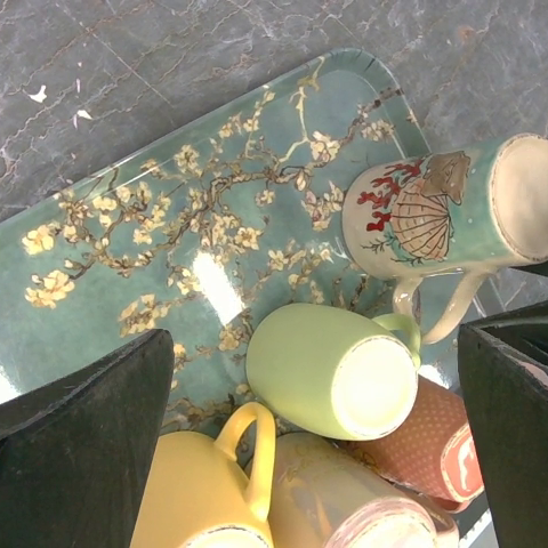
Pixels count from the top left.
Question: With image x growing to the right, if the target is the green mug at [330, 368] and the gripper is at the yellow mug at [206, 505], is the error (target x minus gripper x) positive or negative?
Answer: Positive.

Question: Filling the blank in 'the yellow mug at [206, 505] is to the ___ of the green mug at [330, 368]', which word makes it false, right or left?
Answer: Right.

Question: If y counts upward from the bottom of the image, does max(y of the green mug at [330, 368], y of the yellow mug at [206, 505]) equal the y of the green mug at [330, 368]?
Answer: Yes.

